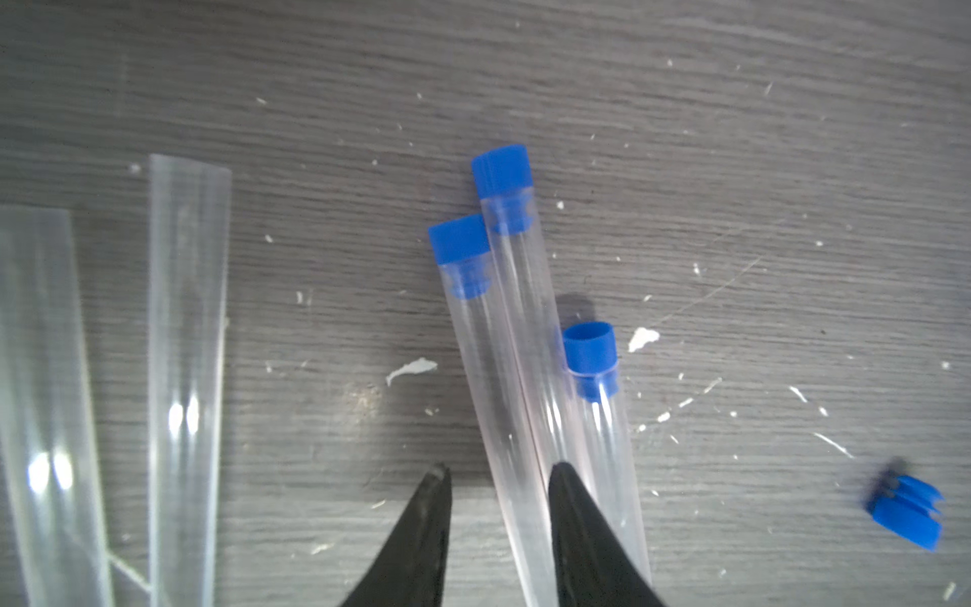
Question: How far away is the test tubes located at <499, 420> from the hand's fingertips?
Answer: 19 mm away.

